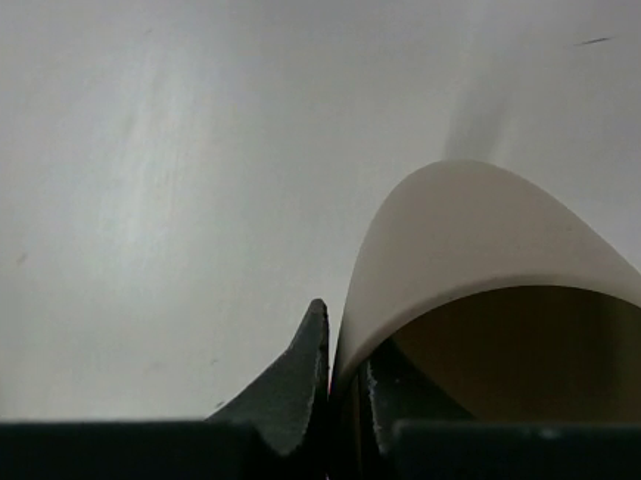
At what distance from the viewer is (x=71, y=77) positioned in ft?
0.841

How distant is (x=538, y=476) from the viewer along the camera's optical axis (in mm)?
32

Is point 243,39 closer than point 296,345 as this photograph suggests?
No

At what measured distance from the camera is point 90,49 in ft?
0.826

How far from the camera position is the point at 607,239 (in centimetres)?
26.0

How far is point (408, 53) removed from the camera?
24.2 cm

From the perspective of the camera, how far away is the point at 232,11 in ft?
0.794

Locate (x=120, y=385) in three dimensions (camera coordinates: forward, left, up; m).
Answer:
(0.305, 0.104, -0.075)

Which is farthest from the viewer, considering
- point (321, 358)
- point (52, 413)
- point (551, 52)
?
point (52, 413)

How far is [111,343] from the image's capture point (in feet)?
0.975

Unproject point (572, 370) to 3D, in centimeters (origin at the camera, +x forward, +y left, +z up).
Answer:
(14.8, -6.7, -3.4)

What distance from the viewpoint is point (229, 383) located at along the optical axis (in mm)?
299

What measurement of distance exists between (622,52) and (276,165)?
157 millimetres

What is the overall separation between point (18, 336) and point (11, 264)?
3.9 cm

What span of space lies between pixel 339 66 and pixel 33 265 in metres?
0.176

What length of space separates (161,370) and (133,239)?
7.1cm

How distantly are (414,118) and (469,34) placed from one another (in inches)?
1.63

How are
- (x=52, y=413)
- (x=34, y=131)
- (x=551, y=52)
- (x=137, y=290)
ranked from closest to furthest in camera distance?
(x=551, y=52), (x=34, y=131), (x=137, y=290), (x=52, y=413)

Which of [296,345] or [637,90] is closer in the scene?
[296,345]

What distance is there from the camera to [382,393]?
87 mm

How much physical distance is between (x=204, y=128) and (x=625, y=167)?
189 millimetres

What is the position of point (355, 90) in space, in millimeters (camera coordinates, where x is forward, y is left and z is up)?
(248, -15, 65)

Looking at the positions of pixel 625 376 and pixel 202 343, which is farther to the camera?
pixel 202 343
